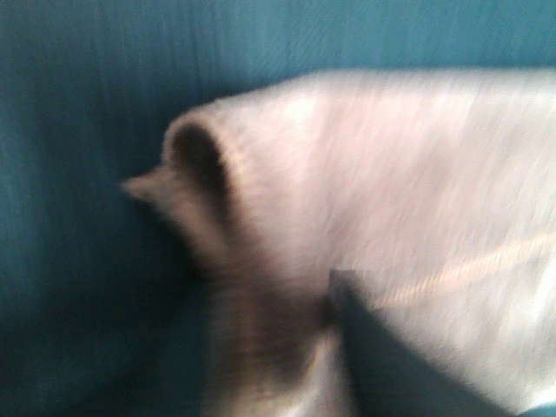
- What's the camera depth reading for pixel (110,65)?
- around 0.109 meters
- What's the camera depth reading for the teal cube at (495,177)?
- I can't tell, because I don't see any teal cube.
- From the camera, how far is pixel (354,29)?
- around 0.140 meters
